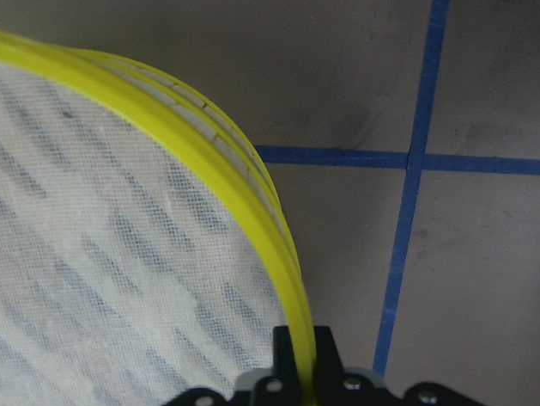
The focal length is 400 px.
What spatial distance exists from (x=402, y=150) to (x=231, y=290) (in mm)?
141

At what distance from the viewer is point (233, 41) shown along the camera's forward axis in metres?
0.215

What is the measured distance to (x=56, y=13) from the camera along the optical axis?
20.5 cm

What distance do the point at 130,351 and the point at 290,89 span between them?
0.510 feet

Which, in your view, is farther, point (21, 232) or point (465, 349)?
point (465, 349)

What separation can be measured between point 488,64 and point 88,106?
0.703 feet

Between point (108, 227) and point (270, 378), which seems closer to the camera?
point (270, 378)

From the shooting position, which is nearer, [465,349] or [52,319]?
[52,319]

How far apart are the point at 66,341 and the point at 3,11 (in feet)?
0.552

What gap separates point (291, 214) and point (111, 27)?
143 millimetres

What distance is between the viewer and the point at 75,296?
0.164 meters

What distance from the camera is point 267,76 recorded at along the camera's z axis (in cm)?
22.1

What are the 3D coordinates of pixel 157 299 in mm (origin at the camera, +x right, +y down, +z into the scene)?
(-46, 39, 162)

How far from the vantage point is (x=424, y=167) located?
0.244 metres

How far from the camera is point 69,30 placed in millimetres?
208

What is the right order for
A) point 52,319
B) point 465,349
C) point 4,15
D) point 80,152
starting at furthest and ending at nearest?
point 465,349 > point 4,15 > point 52,319 > point 80,152

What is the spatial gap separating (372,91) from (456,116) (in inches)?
2.12

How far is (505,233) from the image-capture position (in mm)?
261

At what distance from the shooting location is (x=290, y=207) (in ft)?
0.802

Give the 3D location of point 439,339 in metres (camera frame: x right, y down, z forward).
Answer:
(0.120, 0.096, 0.281)

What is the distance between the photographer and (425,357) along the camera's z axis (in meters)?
0.284

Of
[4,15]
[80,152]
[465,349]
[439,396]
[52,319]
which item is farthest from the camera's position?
[465,349]

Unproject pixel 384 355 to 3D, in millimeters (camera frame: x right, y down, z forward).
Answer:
(81, 108, 281)
